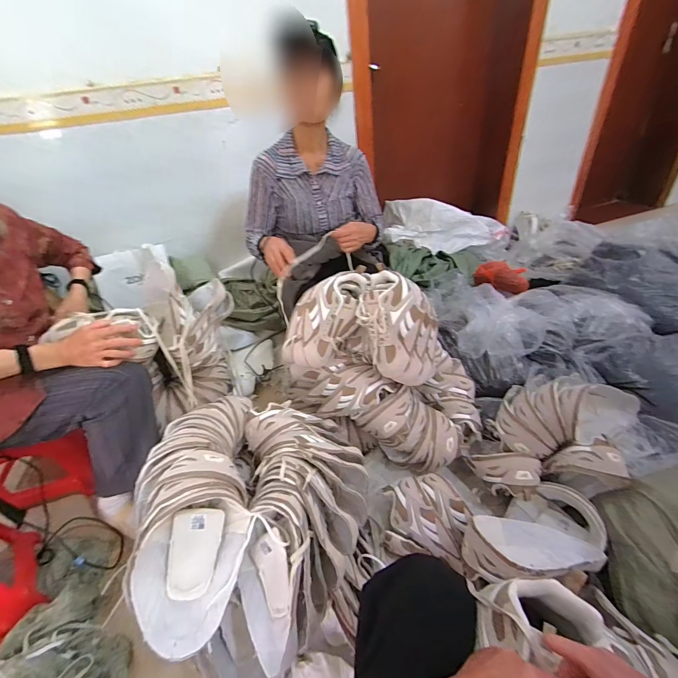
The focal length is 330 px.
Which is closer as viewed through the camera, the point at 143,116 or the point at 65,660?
the point at 65,660

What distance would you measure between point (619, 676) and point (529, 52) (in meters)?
2.186

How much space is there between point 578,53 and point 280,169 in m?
1.879

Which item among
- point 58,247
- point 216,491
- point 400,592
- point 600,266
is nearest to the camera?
point 400,592

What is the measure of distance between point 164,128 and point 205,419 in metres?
1.170

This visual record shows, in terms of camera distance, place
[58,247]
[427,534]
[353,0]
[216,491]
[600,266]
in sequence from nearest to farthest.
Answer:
[216,491] < [427,534] < [58,247] < [353,0] < [600,266]

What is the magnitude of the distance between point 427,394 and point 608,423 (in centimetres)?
45.9

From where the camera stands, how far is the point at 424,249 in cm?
163.6

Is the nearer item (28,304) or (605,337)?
(28,304)

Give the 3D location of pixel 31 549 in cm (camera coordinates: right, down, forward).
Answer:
(-79.5, 54.4, 86.3)

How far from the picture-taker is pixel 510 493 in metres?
0.784

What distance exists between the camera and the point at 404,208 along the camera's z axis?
185.0cm

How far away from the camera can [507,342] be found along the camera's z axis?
109.1 centimetres

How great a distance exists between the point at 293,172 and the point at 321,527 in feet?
3.097

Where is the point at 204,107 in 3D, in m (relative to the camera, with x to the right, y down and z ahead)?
(-0.518, -0.890, 1.282)

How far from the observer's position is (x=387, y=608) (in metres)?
0.432

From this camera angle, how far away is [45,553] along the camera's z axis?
2.872 feet

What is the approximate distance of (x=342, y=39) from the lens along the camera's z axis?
1321 millimetres

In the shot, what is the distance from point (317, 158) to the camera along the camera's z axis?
1.017m

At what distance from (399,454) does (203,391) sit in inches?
22.98

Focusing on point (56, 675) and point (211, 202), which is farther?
point (211, 202)

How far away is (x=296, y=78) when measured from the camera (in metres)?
0.852

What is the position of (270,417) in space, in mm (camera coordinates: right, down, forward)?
(-160, 182, 777)
